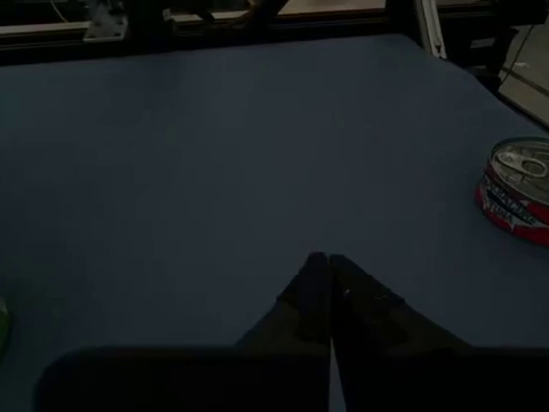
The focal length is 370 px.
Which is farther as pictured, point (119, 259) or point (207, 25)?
point (207, 25)

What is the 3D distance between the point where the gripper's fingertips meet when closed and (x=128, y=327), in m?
0.136

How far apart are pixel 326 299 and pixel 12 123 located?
1.305ft

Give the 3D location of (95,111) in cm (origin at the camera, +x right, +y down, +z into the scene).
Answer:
(-17.6, -9.3, 37.9)

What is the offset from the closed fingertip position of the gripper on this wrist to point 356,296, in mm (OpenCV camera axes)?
(-1, -1, -32)

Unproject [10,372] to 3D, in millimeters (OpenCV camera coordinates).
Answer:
(-124, 79, 182)

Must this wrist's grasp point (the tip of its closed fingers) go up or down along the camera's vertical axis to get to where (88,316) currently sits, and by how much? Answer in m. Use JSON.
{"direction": "down", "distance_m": 0.039}

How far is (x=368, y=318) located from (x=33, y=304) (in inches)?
8.23

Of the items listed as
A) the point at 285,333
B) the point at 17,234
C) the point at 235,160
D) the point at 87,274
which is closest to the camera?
the point at 285,333

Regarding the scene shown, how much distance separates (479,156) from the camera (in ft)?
0.996

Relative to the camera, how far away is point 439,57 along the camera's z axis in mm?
474

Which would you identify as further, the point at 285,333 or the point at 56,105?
the point at 56,105

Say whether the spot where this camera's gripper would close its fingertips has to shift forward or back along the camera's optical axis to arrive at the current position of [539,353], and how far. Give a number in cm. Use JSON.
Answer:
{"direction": "back", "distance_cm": 7.5}

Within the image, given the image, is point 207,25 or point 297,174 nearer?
point 297,174

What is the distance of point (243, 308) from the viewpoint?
20.3 cm

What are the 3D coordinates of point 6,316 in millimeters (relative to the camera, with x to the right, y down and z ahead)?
(-137, 57, 197)

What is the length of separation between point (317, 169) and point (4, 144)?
0.272 metres

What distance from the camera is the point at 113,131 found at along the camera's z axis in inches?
13.74

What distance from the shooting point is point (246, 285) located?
215 millimetres

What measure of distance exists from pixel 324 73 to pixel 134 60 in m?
0.240

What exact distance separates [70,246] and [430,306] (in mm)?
222

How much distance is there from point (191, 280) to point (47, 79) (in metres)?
0.355

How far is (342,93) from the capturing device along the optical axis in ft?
1.306

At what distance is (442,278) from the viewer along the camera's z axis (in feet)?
0.696

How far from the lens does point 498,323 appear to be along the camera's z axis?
0.188 m

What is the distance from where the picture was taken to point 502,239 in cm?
23.3

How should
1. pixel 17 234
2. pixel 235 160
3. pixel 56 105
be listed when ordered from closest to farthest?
1. pixel 17 234
2. pixel 235 160
3. pixel 56 105
